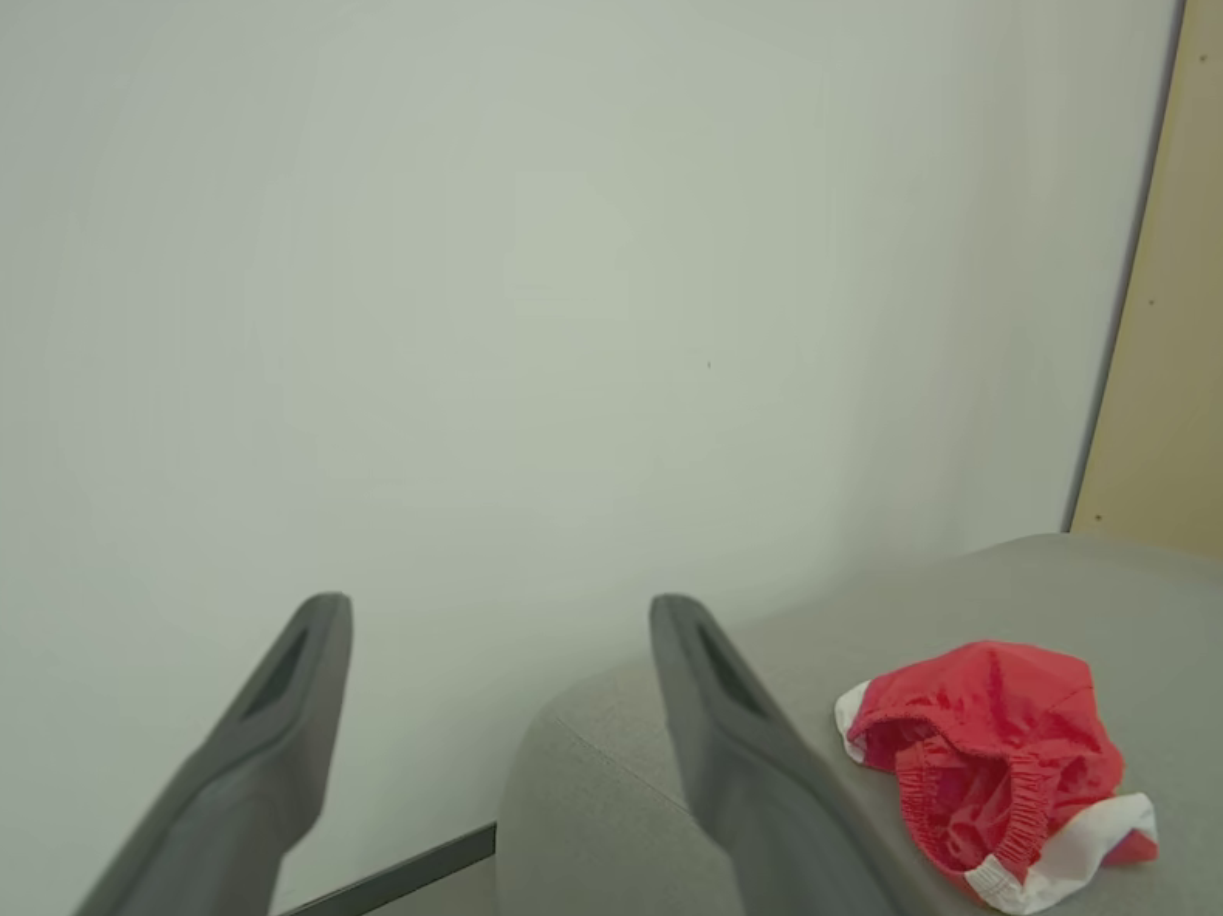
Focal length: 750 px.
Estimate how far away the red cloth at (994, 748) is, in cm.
49.8
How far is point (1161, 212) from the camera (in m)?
1.443
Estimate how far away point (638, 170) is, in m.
0.858
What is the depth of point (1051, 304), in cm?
150.1
